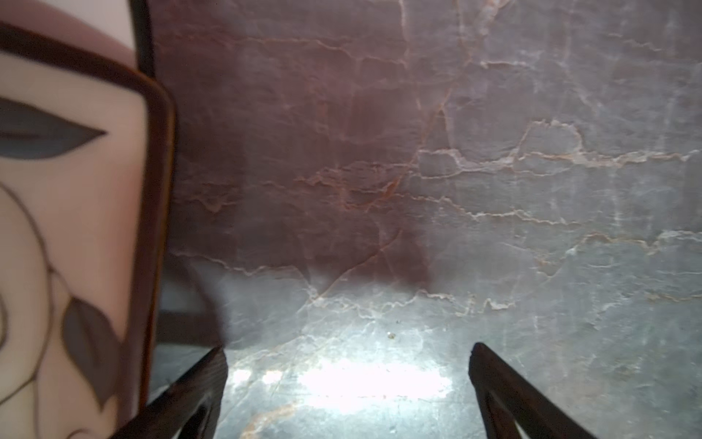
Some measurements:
The spot at (338, 296) or the spot at (636, 362), farther from camera?
spot at (636, 362)
Would the spot at (298, 209) be more than 7 cm from the camera in this shot?
yes
Tell me: the spot at (321, 415) or the spot at (114, 328), which is nearer the camera?
spot at (114, 328)
Estimate, in the real 3D scene, the distance from the spot at (636, 362) to the spot at (298, 209). Give it in cm. Digits only.
19.7
what's the real distance the spot at (263, 92) to the spot at (114, 328)
Give it in cm. Digits only.
8.2
Let me know the depth of the spot at (263, 92). Give it in cm. Digits only.
9.1
How far does the camera sit from the spot at (421, 232)? Give it in cm. Digits only.
10.7
